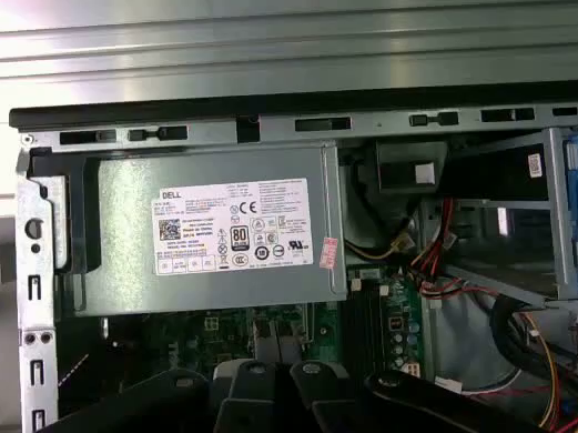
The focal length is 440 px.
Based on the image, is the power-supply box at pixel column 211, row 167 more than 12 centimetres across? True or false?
False.
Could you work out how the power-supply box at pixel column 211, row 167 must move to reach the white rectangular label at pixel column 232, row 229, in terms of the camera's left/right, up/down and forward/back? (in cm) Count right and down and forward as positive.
1.0, 3.1, -0.1
